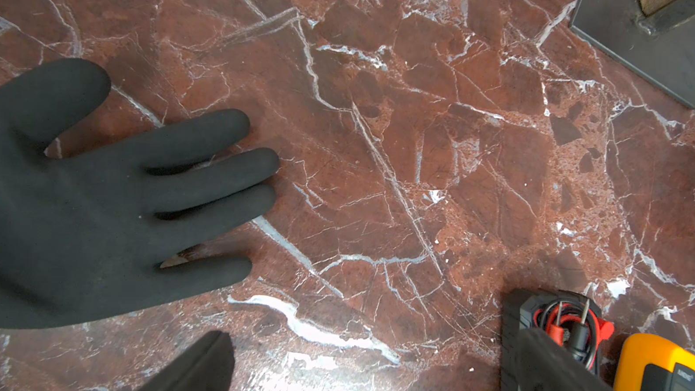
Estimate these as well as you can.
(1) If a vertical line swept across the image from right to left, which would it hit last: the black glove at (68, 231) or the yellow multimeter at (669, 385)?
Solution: the black glove
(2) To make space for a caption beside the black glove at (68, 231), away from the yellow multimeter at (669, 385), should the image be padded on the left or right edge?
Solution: left
